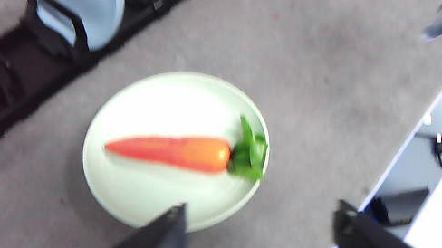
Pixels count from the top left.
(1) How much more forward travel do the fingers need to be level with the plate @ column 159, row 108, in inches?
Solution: 14.4 in
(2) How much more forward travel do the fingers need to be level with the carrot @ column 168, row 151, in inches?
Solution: 12.0 in
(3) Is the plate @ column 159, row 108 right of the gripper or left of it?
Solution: left
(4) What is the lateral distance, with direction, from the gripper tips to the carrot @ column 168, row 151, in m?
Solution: 0.102 m left
